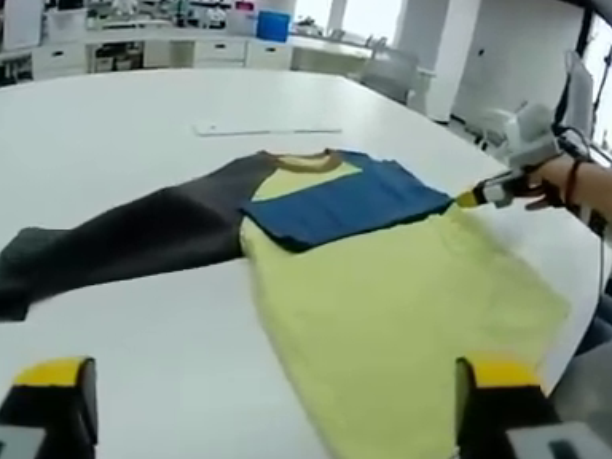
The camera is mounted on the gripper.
Nearer to camera: point (381,161), or the shirt at pixel (388,309)? -> The shirt at pixel (388,309).
From this vantage point, how far off is point (335,35)? -> 177.6 in.
i need the depth for point (26,292) -> 7.7 in.
Distance of point (493,5) from the lens? -> 138.8 in.
Depth reading at point (198,204)? -> 12.7 in.
Distance of point (180,5) from the lens? -> 176.5 in.
Let me know the depth of point (40,321). -> 7.7 in.
